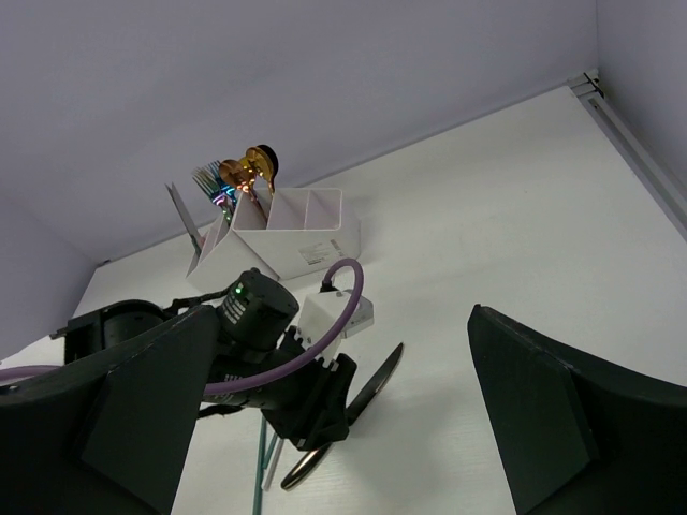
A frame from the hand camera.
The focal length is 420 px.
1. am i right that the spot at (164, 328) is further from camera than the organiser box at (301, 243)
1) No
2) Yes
1
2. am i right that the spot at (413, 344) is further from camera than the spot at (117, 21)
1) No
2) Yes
1
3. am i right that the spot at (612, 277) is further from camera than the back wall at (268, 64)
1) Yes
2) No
2
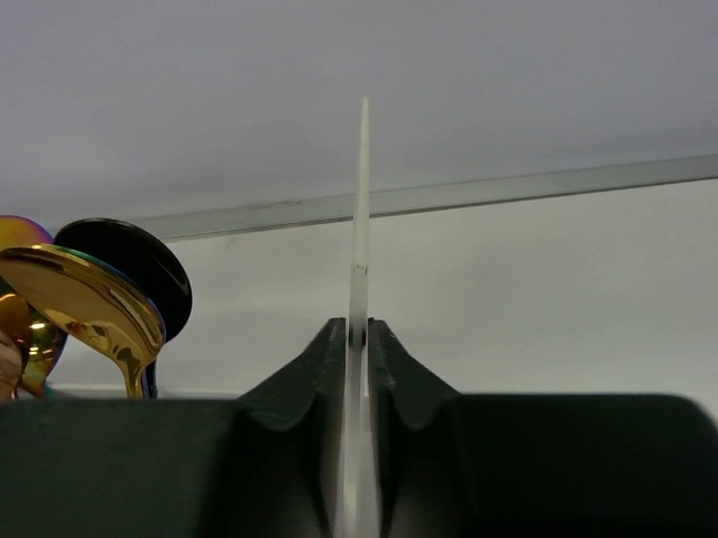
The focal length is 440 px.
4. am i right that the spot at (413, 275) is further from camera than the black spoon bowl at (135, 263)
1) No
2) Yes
2
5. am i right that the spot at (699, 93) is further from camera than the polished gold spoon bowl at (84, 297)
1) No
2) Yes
2
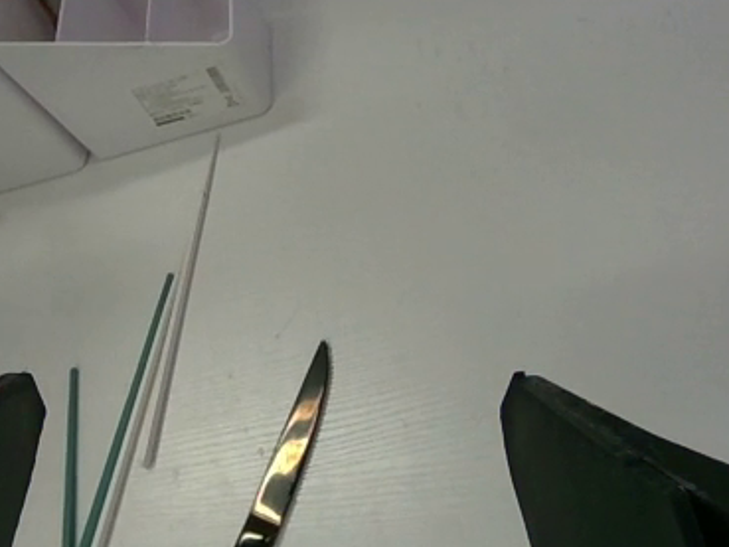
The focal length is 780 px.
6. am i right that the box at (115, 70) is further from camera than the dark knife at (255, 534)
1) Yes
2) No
1
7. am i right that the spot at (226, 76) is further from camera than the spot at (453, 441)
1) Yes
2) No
1
